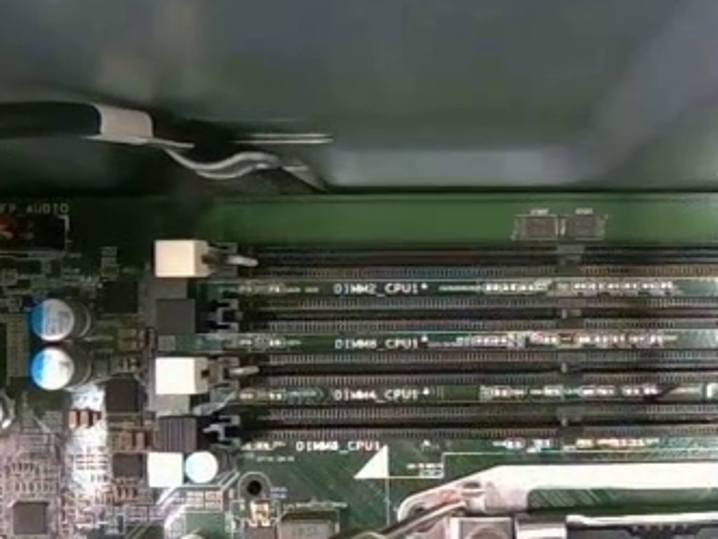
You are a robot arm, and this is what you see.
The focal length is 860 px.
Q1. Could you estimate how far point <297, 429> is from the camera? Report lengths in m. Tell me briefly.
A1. Point <297, 429> is at a depth of 0.168 m.

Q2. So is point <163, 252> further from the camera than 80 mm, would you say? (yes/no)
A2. Yes

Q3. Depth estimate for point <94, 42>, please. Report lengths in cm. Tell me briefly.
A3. The camera sees point <94, 42> at a depth of 10.0 cm.

